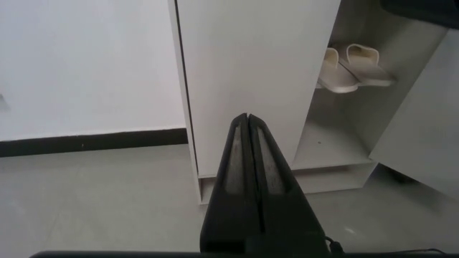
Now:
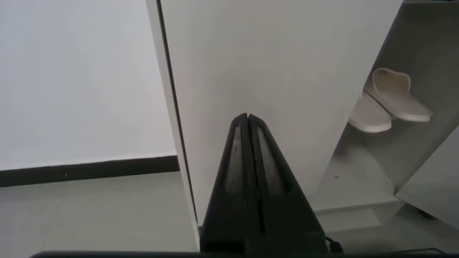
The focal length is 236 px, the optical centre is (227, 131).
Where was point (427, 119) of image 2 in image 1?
[389, 83]
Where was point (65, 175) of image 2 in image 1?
[82, 145]
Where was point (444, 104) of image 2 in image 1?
[403, 73]
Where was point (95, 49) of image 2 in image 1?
[115, 28]
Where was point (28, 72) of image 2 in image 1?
[57, 47]
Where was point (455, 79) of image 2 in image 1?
[410, 50]
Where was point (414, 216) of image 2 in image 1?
[388, 180]
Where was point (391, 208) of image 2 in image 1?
[365, 168]
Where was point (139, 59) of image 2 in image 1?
[151, 38]
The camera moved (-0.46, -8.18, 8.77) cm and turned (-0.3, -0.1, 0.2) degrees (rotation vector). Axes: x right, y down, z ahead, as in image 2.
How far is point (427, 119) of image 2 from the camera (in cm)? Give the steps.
Same point in image 1: (389, 83)
Lens distortion: small
Corrected for the turn = (389, 83) rotated by (0.3, 0.1, -0.2) degrees = (390, 81)
Parallax in y = 81 - 119 = -38 px
Pixels from centre = 81 - 131 = -50 px
Depth = (focal length × move down - pixels from centre × move ahead) / parallax = (236 × (-8.18) - (-50) × 8.77) / (-38) = (-1930.48 - (-438.5)) / (-38) = -1491.98 / (-38) = 39.3 cm
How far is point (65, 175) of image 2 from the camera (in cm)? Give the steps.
Same point in image 1: (82, 145)
Lens distortion: small
Corrected for the turn = (82, 145) rotated by (0.3, 0.1, -0.2) degrees = (83, 144)
Parallax in y = 144 - 175 = -31 px
Pixels from centre = 144 - 131 = 13 px
Depth = (focal length × move down - pixels from centre × move ahead) / parallax = (236 × (-8.18) - 13 × 8.77) / (-31) = (-1930.48 - 114.01) / (-31) = -2044.49 / (-31) = 66.0 cm
